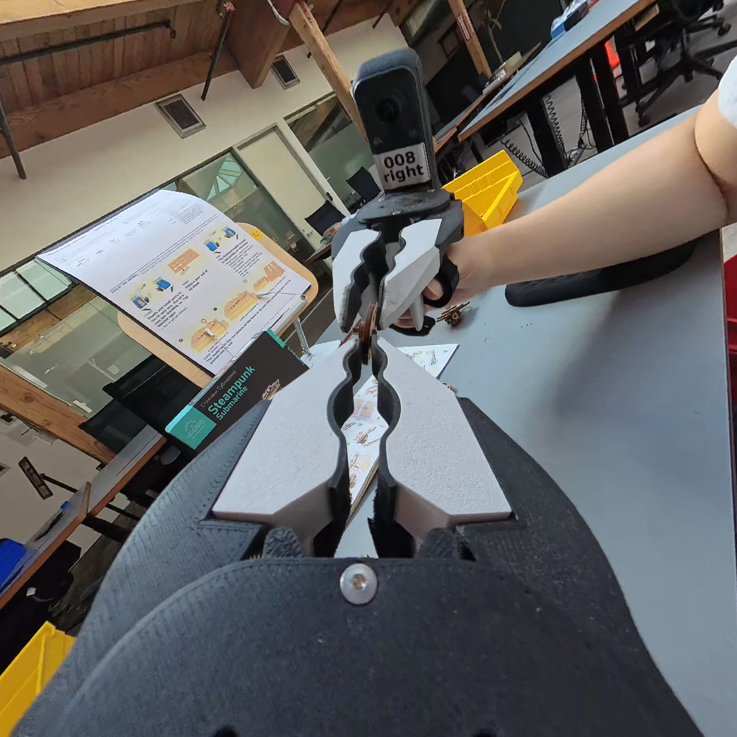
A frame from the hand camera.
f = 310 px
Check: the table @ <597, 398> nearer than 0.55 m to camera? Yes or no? yes
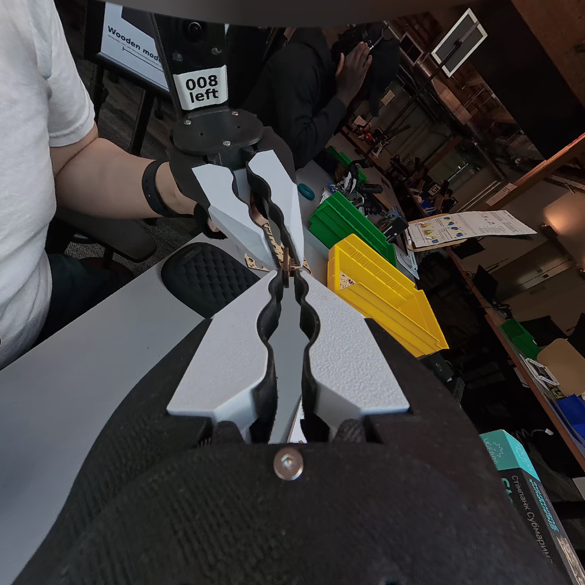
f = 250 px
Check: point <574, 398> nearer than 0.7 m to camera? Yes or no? no
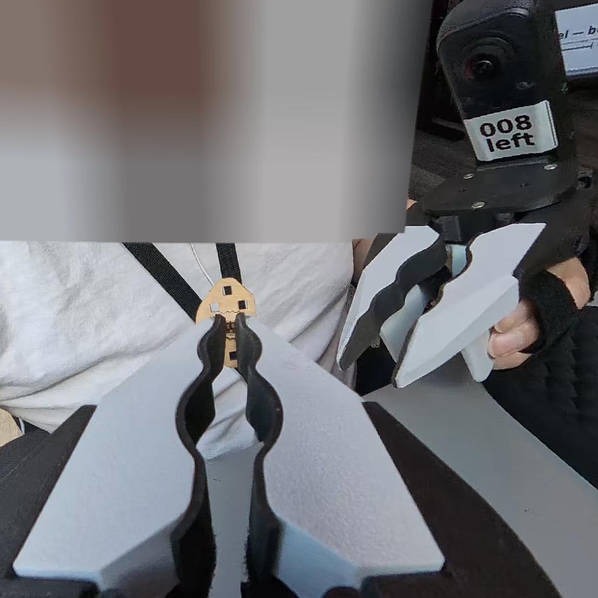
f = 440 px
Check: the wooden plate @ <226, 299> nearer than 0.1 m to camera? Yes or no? no
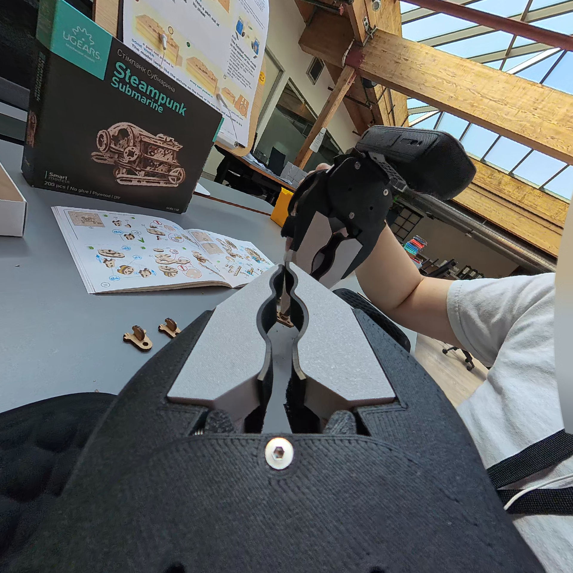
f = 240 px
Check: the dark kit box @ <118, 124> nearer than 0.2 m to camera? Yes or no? no
